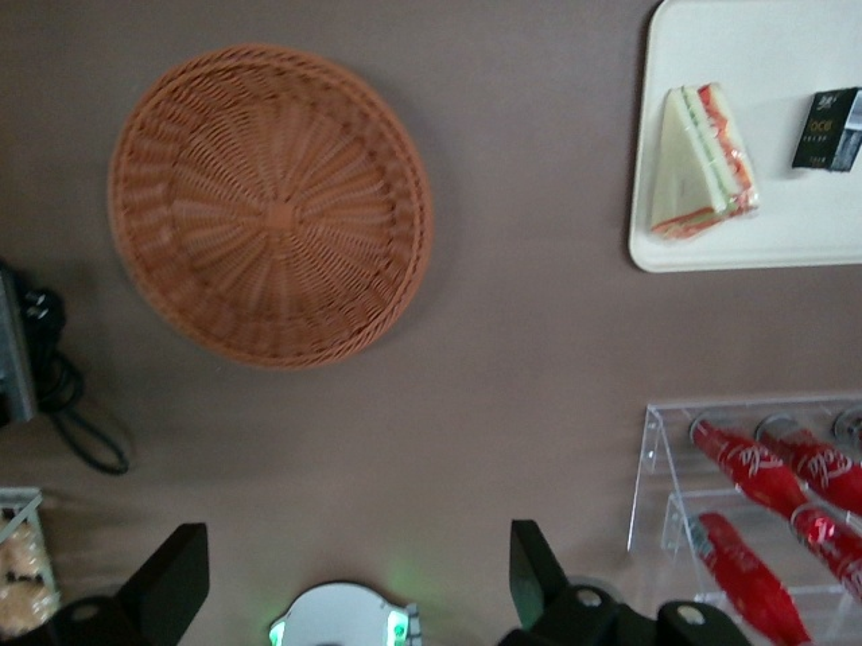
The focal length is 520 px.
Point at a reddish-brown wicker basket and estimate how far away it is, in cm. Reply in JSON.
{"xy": [270, 202], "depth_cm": 51.5}
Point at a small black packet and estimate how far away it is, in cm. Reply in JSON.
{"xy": [826, 128], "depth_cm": 50.2}
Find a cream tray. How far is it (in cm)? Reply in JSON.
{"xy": [768, 67], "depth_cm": 51.0}
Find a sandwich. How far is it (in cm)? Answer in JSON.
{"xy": [701, 168], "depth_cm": 47.2}
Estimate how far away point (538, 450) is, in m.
0.648
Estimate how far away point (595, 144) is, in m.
0.528
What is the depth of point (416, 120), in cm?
51.0
